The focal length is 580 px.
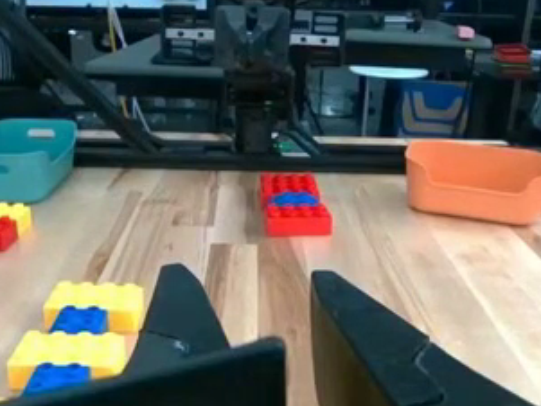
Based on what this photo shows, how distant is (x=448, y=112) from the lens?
3278 mm

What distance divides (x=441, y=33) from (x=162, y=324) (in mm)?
1181

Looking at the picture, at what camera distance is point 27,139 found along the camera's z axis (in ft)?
2.381

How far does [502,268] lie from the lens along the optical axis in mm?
529

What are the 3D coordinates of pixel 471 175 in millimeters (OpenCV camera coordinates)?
(232, -32, 675)

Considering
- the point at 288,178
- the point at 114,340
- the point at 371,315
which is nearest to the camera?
the point at 371,315

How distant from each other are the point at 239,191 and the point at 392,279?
0.828 feet

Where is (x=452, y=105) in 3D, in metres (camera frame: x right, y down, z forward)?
(1.016, -0.550, 3.264)

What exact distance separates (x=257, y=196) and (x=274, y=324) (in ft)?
0.866

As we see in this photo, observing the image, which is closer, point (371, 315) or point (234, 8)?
point (371, 315)

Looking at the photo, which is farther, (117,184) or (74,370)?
(117,184)

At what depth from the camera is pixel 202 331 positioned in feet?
0.263

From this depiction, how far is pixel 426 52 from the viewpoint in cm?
107.8

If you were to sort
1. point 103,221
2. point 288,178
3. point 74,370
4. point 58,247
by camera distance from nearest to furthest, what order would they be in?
point 74,370 < point 58,247 < point 103,221 < point 288,178

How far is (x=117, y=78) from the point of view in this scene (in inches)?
45.03

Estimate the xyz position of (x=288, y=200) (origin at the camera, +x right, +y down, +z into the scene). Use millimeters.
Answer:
(18, -3, 600)

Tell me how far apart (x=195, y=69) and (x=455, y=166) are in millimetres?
625

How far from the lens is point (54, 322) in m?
0.386

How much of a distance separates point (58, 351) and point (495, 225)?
46.0 centimetres

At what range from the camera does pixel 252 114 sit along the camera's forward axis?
2.408 feet

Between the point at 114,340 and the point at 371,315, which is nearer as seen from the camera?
the point at 371,315

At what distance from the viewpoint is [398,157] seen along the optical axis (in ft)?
2.619

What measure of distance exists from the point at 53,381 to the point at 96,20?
9.893ft
